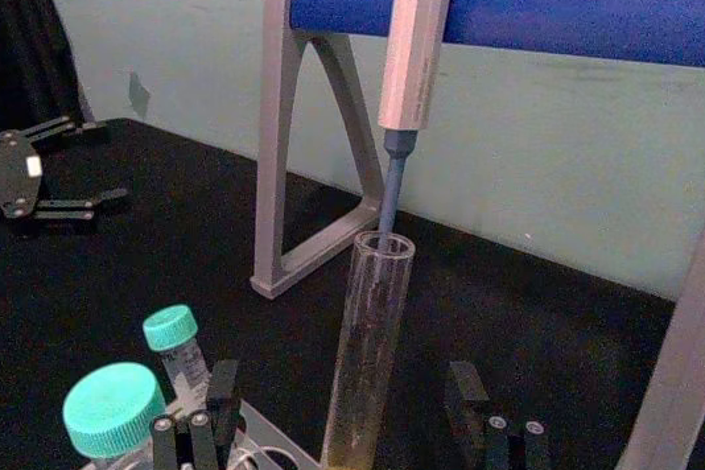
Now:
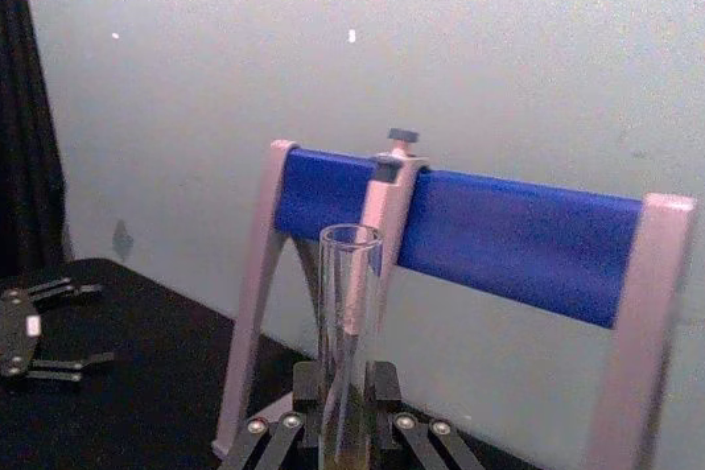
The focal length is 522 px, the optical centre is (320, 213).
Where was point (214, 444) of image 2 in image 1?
[252, 280]
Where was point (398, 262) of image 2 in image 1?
[444, 38]
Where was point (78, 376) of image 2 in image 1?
[90, 214]
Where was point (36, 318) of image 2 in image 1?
[36, 159]
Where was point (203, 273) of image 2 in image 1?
[225, 118]
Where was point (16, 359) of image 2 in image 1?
[20, 201]
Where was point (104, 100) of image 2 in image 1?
out of view
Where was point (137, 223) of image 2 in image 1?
[149, 72]
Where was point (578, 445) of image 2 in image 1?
[656, 257]
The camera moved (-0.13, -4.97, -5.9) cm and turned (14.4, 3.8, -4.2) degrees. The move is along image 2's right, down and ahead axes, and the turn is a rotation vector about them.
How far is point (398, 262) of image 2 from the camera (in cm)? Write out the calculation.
Same point in image 1: (444, 38)
Lens distortion: small
Corrected for the turn = (444, 38) rotated by (-14.4, -3.8, 4.2) degrees = (410, 184)
Parallax in y = 184 - 262 = -78 px
Pixels from centre = 184 - 213 = -29 px
Depth = (focal length * move down - pixels from centre * move ahead) / parallax = (522 * (-4.97) - (-29) * (-5.9)) / (-78) = (-2594.34 - 171.1) / (-78) = -2765.44 / (-78) = 35.5 cm
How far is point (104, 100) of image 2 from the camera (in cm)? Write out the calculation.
Same point in image 1: out of view, so can't triangulate
Depth ~ 82.3 cm
